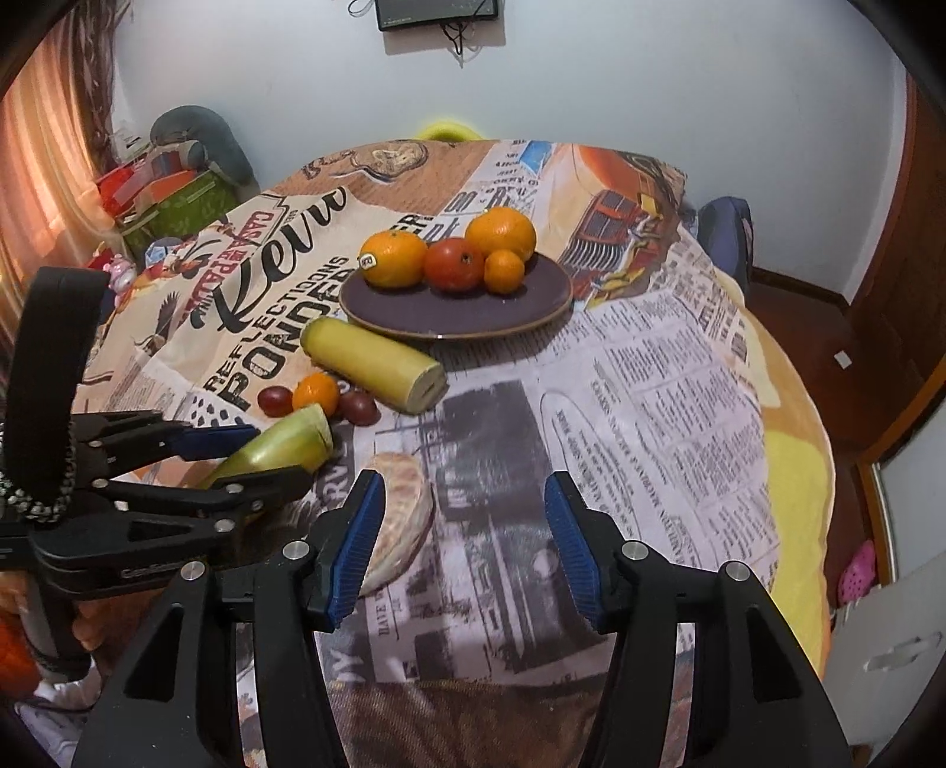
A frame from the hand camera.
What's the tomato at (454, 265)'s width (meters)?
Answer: around 0.050 m
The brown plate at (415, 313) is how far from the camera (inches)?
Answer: around 11.5 in
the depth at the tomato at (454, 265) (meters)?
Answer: around 0.282 m
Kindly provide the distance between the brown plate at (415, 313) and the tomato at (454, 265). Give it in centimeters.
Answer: around 5.1 cm
